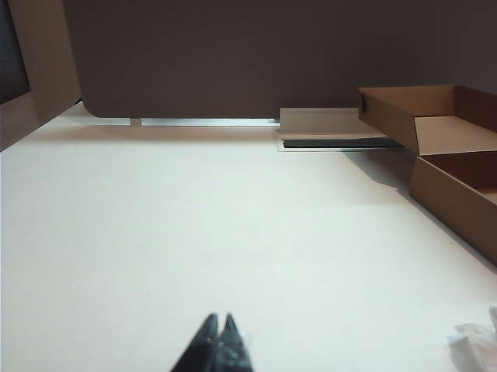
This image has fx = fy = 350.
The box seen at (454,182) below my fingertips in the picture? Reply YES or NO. NO.
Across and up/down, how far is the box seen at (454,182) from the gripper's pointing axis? It's 242 millimetres to the right and 119 millimetres down in the gripper's frame.
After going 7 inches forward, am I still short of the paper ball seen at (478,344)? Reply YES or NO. NO
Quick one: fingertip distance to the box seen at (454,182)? I estimate 409 millimetres.
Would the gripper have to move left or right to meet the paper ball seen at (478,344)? Confirmed: right.
